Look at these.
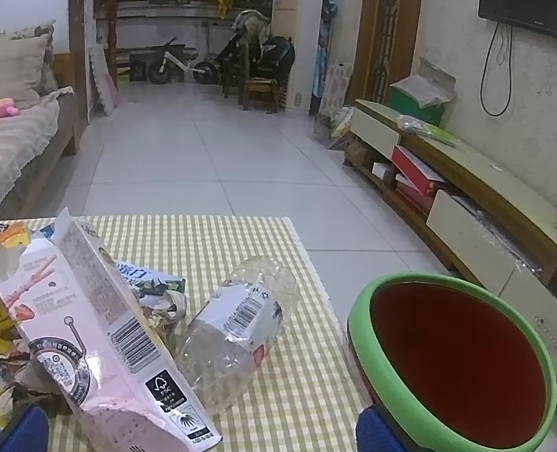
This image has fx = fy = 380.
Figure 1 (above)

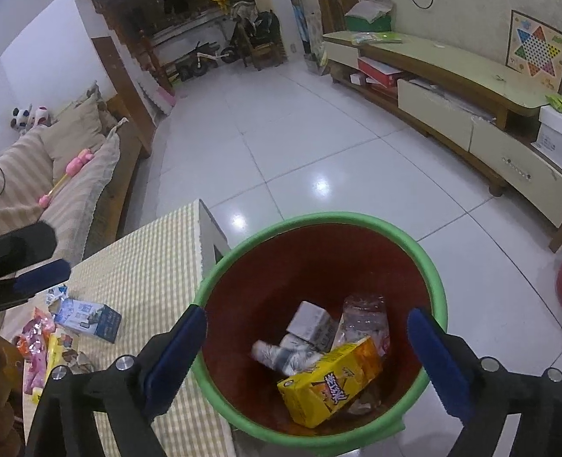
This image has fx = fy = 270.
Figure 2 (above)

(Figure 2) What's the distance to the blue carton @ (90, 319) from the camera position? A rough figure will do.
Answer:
290mm.
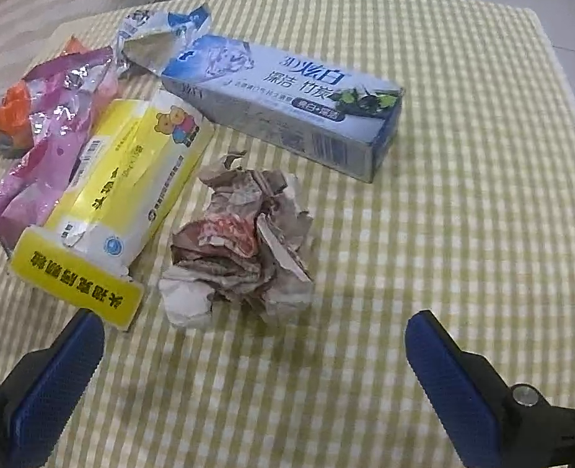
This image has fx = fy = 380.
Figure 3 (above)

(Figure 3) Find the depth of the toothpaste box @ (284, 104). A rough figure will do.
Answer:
196mm.
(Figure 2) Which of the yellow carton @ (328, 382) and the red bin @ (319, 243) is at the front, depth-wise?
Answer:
The yellow carton.
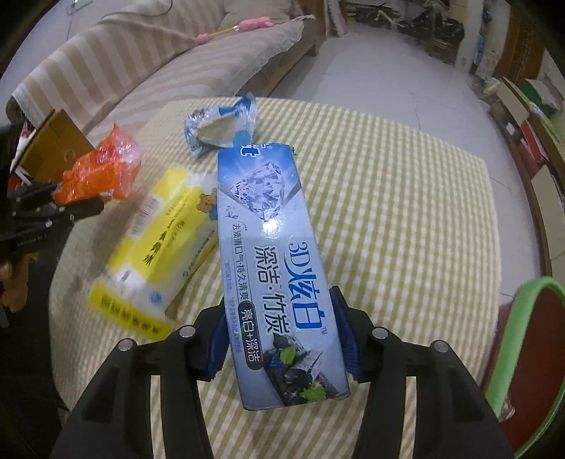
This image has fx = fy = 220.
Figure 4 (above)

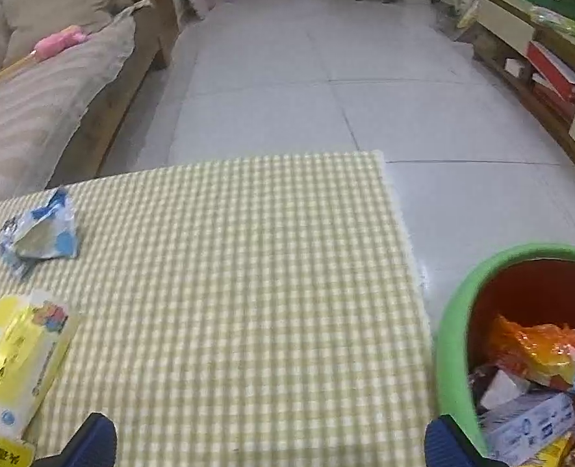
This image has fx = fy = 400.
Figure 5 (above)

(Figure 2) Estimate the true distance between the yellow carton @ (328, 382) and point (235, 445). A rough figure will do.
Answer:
121mm.
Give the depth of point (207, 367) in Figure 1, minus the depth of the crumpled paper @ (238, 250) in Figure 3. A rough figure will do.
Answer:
101mm.
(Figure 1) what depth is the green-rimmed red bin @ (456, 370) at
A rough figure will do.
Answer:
437mm.
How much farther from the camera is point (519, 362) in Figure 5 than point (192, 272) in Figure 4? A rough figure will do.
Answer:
143mm.
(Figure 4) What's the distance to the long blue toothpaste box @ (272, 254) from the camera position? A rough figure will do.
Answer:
95mm.
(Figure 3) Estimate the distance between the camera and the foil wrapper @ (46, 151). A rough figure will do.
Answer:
202mm.
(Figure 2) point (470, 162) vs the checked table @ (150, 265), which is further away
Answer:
Point (470, 162).
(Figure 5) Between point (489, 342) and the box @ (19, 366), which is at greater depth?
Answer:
Point (489, 342).
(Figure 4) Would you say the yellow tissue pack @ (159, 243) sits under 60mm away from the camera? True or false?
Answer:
False.
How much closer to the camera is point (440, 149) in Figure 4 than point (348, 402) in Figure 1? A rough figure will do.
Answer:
81mm.
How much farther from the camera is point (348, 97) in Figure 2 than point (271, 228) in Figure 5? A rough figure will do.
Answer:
1238mm.
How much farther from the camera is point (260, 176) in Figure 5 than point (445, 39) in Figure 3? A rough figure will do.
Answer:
133mm.
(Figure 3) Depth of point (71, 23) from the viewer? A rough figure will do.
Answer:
365mm.
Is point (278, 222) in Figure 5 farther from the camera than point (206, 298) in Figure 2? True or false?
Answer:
True.
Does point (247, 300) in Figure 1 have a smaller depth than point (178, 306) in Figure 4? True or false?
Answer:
False.
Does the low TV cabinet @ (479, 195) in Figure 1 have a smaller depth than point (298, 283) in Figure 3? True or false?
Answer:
False.
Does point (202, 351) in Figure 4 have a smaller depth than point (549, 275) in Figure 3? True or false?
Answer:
True.
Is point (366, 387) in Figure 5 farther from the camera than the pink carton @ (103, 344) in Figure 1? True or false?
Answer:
True.
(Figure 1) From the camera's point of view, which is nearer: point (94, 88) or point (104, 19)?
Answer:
Point (94, 88).
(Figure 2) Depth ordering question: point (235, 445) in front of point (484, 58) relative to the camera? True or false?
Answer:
True.
